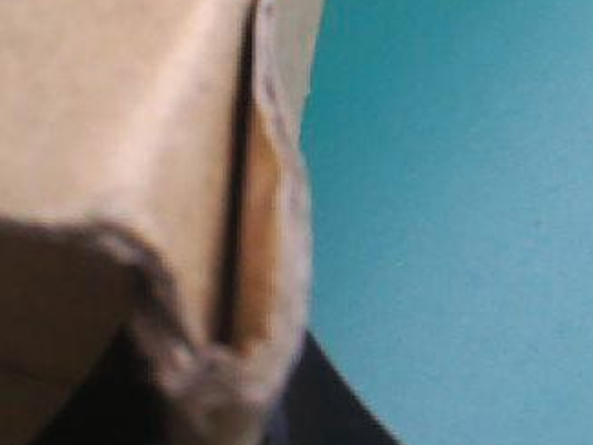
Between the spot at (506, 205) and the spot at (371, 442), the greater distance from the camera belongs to the spot at (506, 205).
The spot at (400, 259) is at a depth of 28.0 cm.
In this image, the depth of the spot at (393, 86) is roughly 30.8 cm.
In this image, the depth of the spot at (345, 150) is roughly 29.5 cm.
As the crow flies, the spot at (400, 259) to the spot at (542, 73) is 8.8 cm.
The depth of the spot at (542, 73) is 31.4 cm.
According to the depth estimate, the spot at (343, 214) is 28.5 cm from the camera.
